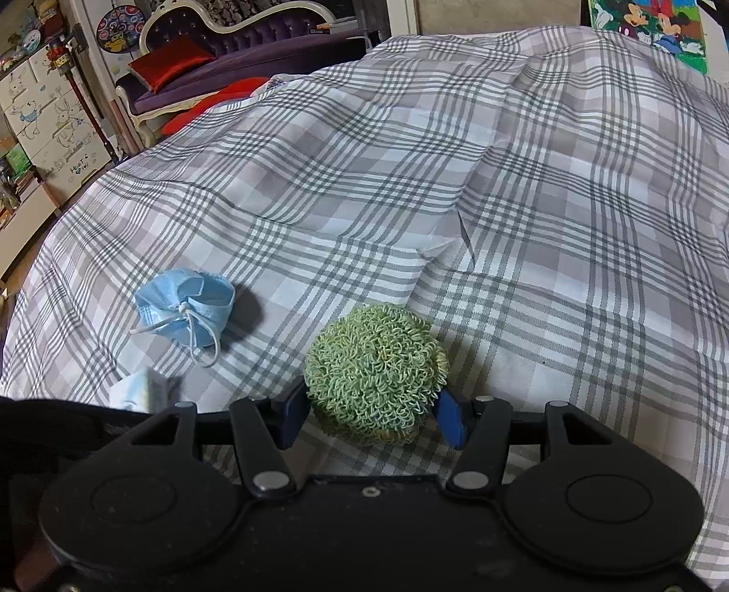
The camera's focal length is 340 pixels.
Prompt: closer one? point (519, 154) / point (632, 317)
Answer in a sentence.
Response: Between point (519, 154) and point (632, 317), the one closer to the camera is point (632, 317).

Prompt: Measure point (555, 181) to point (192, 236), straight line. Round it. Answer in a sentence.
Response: Between point (555, 181) and point (192, 236), the distance is 13 inches.

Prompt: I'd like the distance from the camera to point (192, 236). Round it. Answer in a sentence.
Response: The camera is separated from point (192, 236) by 11 inches.

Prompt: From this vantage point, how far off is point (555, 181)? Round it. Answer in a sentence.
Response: Point (555, 181) has a depth from the camera of 11 inches.

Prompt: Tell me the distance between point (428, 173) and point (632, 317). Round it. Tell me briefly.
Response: Straight-line distance, point (428, 173) to point (632, 317): 8 inches.

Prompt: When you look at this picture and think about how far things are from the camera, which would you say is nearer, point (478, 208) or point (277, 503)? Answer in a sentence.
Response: For point (478, 208) versus point (277, 503), closer to the camera is point (277, 503).

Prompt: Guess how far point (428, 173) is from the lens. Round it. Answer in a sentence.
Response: From the viewpoint of this photo, point (428, 173) is 11 inches away.

